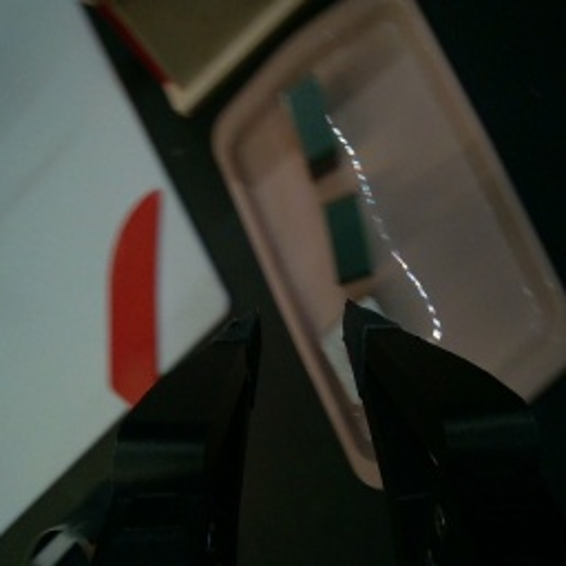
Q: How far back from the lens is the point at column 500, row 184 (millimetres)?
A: I'd say 203 millimeters.
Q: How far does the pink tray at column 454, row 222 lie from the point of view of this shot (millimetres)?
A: That's 215 millimeters.
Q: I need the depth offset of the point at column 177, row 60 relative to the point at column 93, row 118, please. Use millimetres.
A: -39 millimeters, approximately.
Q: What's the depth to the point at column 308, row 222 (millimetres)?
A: It's roughly 232 millimeters from the lens.
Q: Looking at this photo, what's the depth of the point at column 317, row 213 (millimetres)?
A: It's roughly 231 millimeters from the lens.
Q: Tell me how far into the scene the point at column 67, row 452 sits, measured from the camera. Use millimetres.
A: About 259 millimeters from the camera.
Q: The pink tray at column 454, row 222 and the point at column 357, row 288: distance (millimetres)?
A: I'd say 68 millimeters.
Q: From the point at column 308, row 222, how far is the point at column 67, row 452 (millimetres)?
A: ~222 millimeters
